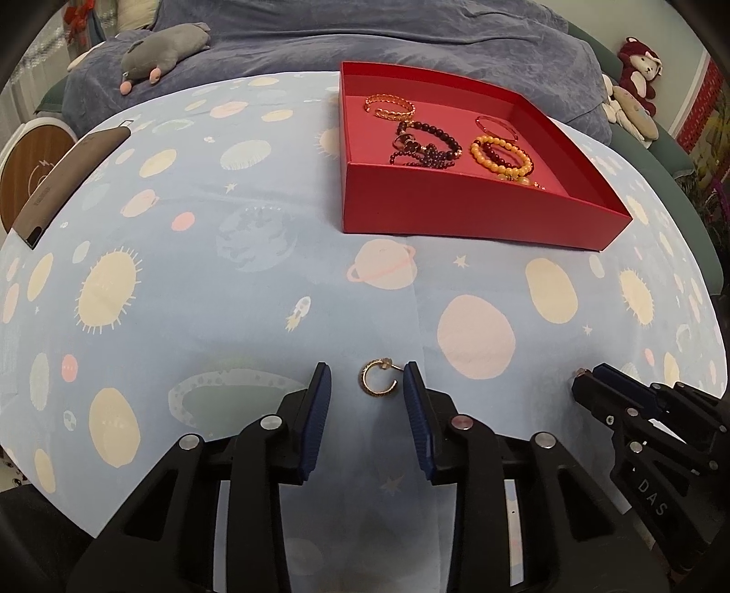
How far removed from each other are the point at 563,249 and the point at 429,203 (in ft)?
0.447

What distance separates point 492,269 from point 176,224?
0.217 m

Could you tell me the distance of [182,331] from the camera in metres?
0.128

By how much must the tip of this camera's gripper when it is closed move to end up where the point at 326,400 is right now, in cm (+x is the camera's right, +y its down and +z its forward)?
(-1.6, 0.8, -2.1)

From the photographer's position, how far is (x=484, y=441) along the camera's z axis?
0.220ft

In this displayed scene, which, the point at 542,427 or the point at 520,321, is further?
the point at 520,321

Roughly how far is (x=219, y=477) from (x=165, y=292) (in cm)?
12.0

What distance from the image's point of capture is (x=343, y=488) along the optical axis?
0.332ft

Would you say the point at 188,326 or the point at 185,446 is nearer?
the point at 185,446

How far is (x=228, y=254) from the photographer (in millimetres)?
153

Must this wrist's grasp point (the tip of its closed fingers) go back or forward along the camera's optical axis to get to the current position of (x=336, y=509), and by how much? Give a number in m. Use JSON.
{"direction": "back", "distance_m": 0.035}

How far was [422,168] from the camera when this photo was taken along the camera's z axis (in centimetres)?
12.4

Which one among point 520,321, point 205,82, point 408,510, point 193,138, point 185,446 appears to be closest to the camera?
point 185,446

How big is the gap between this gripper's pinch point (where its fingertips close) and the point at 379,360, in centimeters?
0.8

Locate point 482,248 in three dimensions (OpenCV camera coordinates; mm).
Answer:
(77, -32, 172)

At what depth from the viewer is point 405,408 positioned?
0.397 feet

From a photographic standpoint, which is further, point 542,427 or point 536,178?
point 536,178

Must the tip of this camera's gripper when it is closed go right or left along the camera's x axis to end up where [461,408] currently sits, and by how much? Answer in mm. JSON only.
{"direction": "right", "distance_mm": 46}

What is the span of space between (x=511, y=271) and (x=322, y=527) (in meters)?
0.181

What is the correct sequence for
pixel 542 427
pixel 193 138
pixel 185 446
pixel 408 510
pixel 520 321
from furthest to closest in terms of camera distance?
pixel 193 138
pixel 520 321
pixel 542 427
pixel 408 510
pixel 185 446

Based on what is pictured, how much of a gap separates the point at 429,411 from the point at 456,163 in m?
0.213

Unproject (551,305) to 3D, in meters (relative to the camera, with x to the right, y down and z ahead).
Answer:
(0.125, 0.006, 0.159)

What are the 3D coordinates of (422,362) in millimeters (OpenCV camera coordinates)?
(28, 32, 132)

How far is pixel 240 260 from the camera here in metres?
0.152

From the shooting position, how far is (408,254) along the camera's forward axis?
0.531 feet

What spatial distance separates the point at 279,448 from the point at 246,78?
19.57 inches

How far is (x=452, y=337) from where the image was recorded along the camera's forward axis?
0.139 meters
